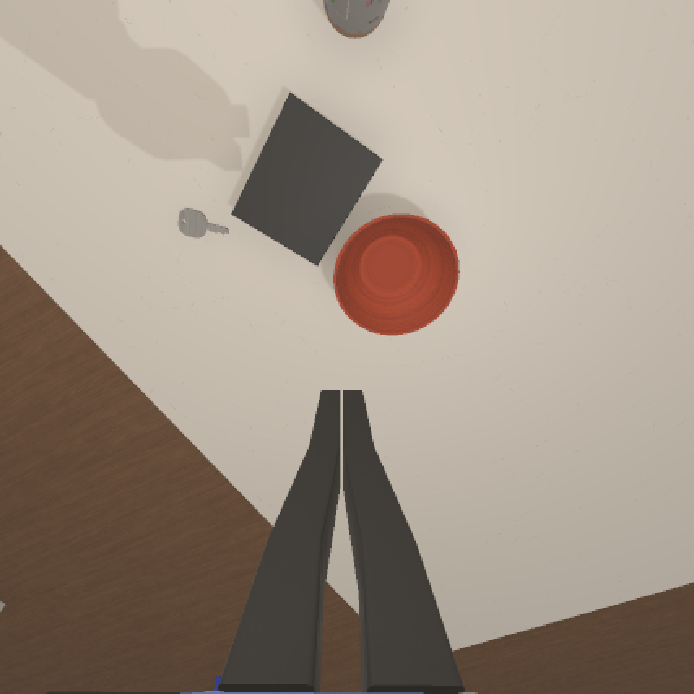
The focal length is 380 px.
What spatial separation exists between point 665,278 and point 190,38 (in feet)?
1.699

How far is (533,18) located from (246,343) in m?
0.397

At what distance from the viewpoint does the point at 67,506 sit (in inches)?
68.31

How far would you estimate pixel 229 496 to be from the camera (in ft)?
5.716

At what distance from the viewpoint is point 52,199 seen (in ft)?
1.173

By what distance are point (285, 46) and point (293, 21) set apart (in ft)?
0.057

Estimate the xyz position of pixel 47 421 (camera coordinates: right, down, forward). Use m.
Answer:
(-1.201, 0.300, 1.506)

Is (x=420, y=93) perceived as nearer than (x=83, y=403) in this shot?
Yes

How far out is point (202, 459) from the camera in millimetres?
1629

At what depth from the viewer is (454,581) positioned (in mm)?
674

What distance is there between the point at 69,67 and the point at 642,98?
0.493 m

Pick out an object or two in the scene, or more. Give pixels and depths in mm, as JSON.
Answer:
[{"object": "key", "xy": [197, 223], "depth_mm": 370}, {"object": "bowl", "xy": [395, 273], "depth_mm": 402}, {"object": "box", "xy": [304, 181], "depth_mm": 337}]

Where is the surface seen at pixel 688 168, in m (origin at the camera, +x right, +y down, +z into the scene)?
(0.324, -0.170, 0.369)

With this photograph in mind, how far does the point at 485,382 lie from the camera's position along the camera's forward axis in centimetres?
47.8

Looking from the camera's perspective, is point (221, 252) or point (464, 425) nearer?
point (221, 252)

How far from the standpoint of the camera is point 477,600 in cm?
70.5

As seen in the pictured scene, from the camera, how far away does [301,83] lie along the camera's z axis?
1.060ft

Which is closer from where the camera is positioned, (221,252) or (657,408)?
(221,252)
